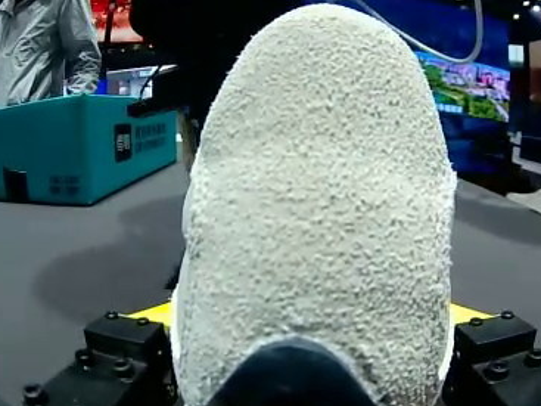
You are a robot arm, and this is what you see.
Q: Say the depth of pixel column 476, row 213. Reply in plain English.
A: That's 0.329 m.
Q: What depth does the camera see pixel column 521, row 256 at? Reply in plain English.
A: It's roughly 0.206 m from the lens.
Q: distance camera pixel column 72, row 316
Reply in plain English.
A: Roughly 0.151 m from the viewpoint.
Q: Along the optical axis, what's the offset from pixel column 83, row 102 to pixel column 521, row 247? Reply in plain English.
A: Estimated -0.100 m.
